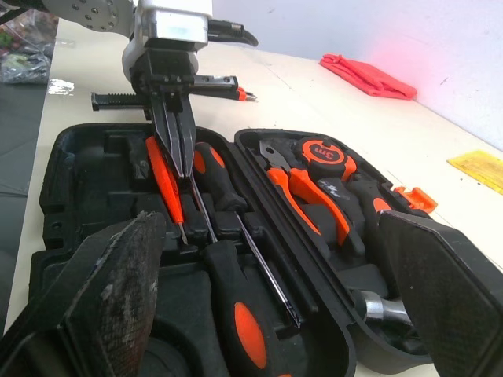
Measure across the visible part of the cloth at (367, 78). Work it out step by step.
True span ≈ 23.9 cm
Edge pixels: (324, 56), (409, 100)
Span in pixels = √((409 − 324)² + (100 − 56)²) = 96 px
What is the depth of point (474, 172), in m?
0.486
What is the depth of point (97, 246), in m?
0.068
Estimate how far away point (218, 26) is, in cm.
22.8
